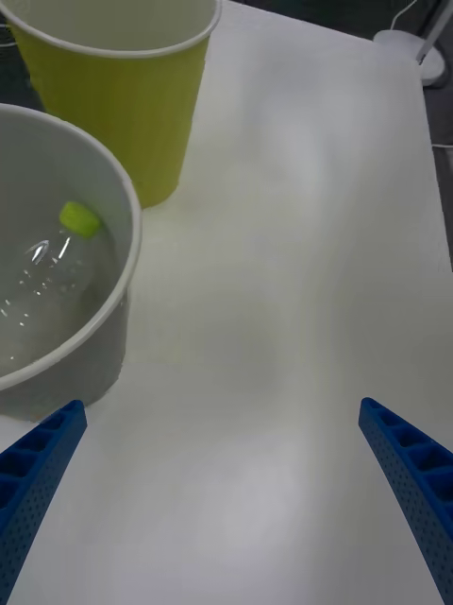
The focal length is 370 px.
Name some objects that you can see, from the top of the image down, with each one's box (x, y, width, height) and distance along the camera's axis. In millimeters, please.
1. yellow-green bucket: [0, 0, 222, 207]; 325 mm
2. white round lamp base: [374, 30, 71, 56]; 2231 mm
3. clear plastic bottle: [0, 202, 101, 173]; 441 mm

